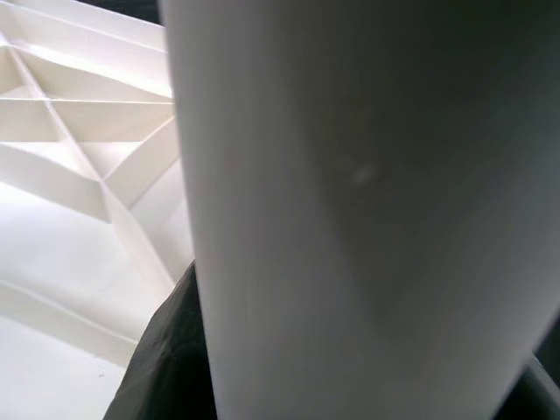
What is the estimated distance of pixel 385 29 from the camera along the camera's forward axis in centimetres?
4.9

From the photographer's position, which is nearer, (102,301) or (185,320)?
(185,320)

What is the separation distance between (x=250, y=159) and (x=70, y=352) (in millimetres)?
165

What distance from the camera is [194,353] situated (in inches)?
2.43

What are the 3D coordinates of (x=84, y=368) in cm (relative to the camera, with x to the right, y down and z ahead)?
(-9.2, 7.6, 16.5)

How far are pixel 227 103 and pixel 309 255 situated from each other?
2.9 cm

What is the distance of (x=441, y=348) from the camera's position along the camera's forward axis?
2.38 inches

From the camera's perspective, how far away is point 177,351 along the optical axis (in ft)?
0.20

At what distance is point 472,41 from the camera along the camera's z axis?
4.9cm

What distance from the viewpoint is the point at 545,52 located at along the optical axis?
5.1 cm

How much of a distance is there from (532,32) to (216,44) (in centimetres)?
4.9

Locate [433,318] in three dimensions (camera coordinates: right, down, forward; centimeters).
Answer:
(2.6, 1.9, 5.9)

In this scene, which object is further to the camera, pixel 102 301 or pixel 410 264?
pixel 102 301

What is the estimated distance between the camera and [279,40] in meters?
0.05

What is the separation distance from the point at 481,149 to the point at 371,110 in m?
0.02

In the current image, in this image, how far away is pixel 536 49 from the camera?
0.05 metres

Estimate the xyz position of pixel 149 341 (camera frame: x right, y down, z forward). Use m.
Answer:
(-0.024, 0.025, 0.065)

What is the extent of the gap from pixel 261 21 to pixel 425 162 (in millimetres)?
33

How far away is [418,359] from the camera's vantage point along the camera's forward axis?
0.06 metres

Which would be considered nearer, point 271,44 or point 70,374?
point 271,44
